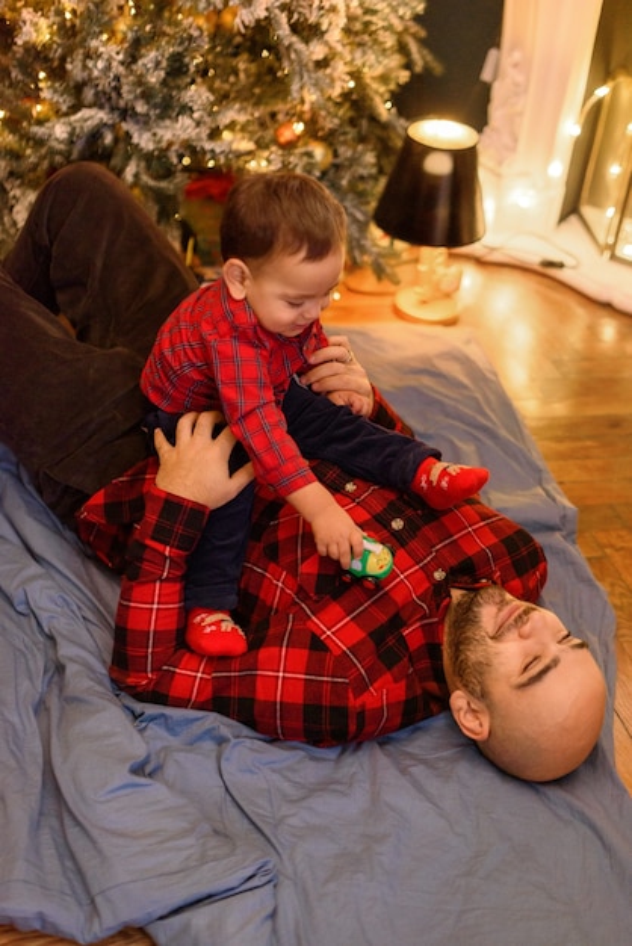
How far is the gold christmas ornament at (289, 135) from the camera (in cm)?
243.2
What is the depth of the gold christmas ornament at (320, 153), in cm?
247.8
